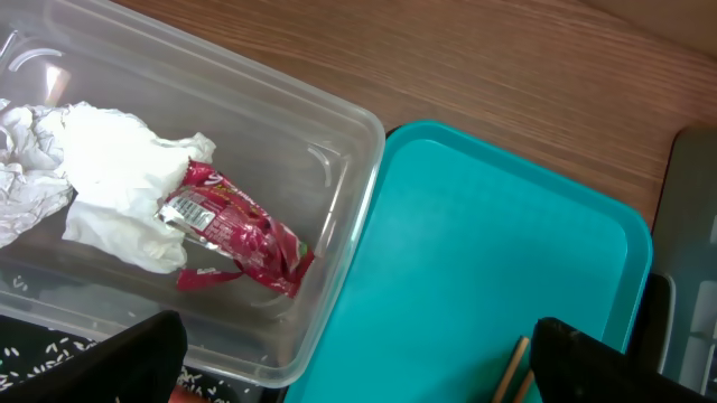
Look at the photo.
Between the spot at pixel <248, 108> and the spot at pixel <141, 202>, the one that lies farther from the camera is the spot at pixel <248, 108>.
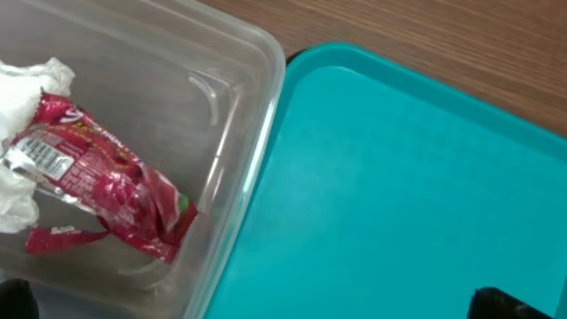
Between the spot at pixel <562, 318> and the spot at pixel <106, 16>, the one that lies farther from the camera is the spot at pixel <562, 318>.
